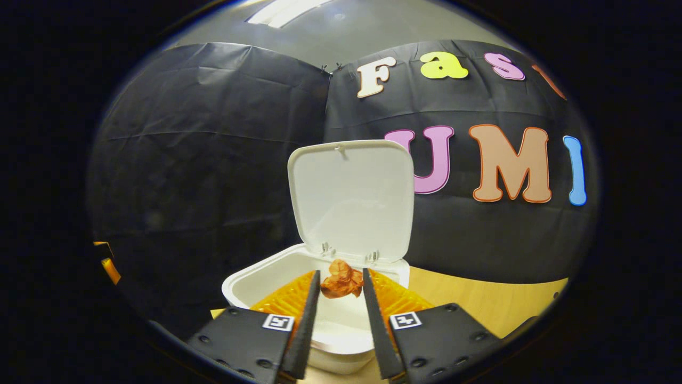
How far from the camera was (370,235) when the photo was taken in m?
0.263

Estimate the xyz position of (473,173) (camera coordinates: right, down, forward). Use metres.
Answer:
(0.491, -0.140, 0.464)

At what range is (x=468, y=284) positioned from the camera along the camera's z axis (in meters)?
0.431

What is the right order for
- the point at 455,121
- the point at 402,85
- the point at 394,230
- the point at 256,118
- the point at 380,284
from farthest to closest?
the point at 256,118
the point at 402,85
the point at 455,121
the point at 394,230
the point at 380,284

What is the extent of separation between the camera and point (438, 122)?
530 mm

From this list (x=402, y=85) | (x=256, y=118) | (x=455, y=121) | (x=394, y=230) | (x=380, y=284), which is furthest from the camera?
(x=256, y=118)

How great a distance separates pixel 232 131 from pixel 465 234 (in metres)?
1.196

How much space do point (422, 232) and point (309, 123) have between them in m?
0.994

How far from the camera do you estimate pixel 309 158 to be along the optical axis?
26.6 centimetres

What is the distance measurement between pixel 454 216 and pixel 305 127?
1012mm

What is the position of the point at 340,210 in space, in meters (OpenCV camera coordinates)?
(0.009, 0.004, 0.276)

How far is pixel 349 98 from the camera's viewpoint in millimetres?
883

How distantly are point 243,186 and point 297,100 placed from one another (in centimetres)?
71.6

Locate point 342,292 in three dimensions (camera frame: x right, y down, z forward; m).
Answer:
(0.007, 0.078, 0.129)

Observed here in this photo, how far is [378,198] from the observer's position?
0.777ft

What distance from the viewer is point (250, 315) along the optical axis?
63 millimetres

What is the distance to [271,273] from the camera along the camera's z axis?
253 mm

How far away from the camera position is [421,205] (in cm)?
64.6

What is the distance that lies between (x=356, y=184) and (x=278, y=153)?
2.687 feet

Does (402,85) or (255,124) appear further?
(255,124)

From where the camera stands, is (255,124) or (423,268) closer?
(423,268)

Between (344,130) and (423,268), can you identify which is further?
(344,130)

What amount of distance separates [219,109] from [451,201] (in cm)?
121.6
